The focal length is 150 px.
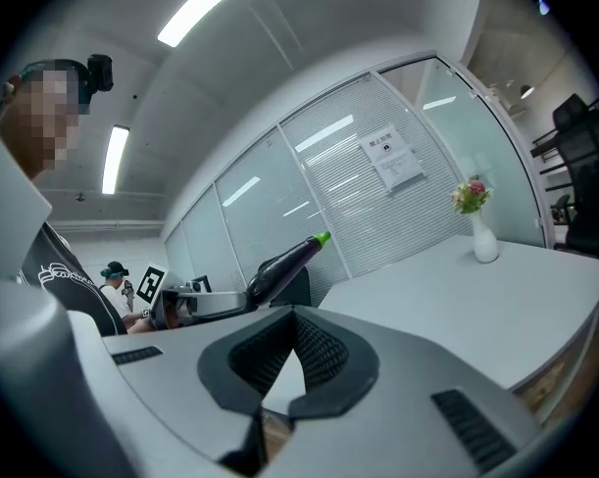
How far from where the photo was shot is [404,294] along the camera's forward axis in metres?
0.55

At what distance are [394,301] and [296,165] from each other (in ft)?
4.20

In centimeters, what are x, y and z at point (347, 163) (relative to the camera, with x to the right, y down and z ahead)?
(39.6, -62.3, 110.7)

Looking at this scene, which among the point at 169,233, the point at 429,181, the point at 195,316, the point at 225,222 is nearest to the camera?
the point at 195,316

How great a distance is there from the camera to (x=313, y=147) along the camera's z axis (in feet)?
3.98

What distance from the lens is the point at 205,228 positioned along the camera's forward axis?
1.88 metres

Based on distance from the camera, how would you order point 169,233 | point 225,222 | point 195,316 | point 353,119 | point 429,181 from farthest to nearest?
point 169,233
point 225,222
point 353,119
point 429,181
point 195,316

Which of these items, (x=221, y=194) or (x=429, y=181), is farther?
(x=221, y=194)

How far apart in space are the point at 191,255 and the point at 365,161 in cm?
265.7

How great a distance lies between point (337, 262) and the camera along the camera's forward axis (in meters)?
1.19

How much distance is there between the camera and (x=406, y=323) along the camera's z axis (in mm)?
382

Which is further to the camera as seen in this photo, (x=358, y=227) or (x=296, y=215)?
(x=296, y=215)

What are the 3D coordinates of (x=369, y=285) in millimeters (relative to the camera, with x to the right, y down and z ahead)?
(424, 285, 838)

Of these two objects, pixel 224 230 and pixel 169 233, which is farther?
pixel 169 233

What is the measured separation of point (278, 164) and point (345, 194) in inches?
28.48

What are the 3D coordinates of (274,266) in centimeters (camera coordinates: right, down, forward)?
(-3.5, 3.9, 20.1)

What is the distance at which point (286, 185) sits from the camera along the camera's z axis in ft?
4.39

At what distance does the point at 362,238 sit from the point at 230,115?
2.33 metres

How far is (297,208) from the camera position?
51.53 inches

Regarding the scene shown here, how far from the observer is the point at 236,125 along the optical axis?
156.4 centimetres

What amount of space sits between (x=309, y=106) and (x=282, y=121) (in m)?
0.32

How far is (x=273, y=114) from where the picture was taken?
1346 millimetres

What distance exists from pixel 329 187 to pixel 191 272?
2.48 meters
